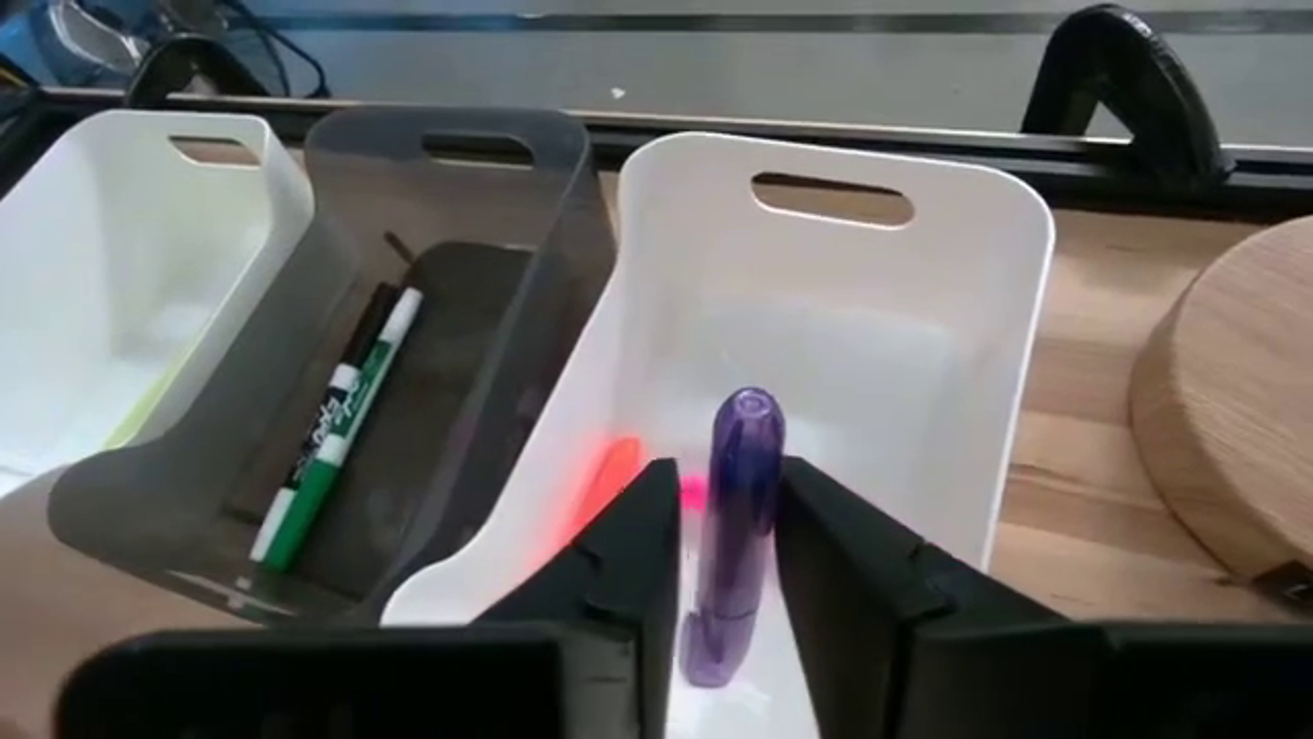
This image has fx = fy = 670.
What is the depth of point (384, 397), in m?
0.306
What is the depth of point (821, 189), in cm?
25.4
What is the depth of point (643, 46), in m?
1.897
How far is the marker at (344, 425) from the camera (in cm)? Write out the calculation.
Real size ≈ 13.6 cm
Endpoints: (274, 567), (413, 288)
Size in the image = √((413 - 274)² + (567 - 288)²) = 312 px
Distance from the camera = focal length · real size / size in the image = 670 · 13.6 / 312 = 29.2 cm
